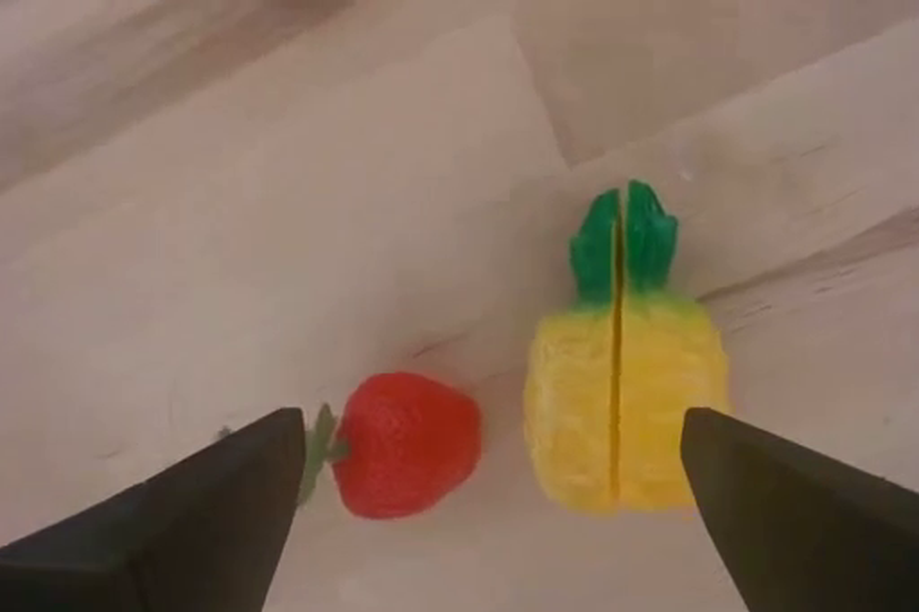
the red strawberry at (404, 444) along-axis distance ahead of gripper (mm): 32
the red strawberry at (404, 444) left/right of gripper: left
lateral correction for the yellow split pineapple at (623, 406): right
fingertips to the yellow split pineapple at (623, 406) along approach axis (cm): 1.5
